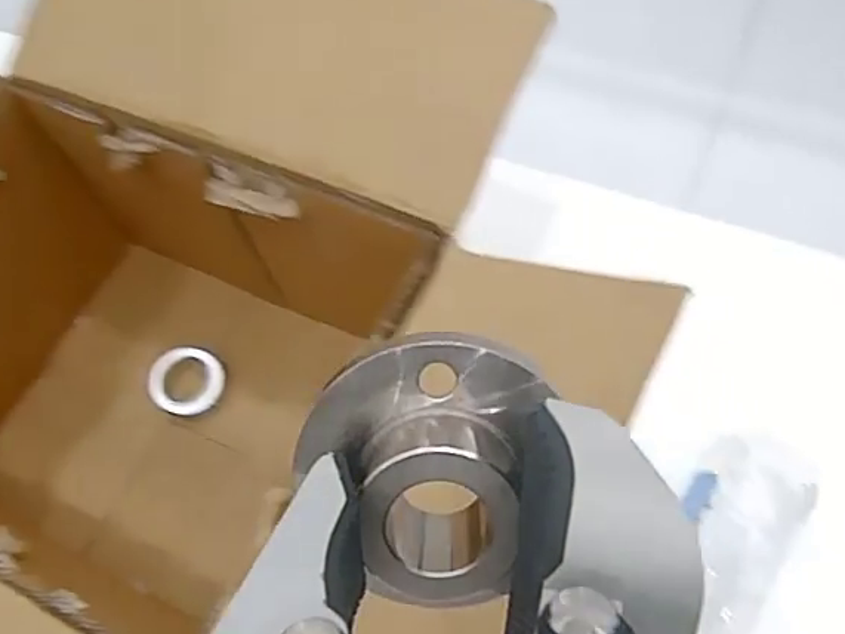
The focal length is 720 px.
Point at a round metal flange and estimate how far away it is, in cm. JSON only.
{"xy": [425, 412], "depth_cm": 12.8}
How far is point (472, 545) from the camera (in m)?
0.133
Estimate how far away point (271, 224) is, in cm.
42.0
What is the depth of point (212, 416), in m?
0.491
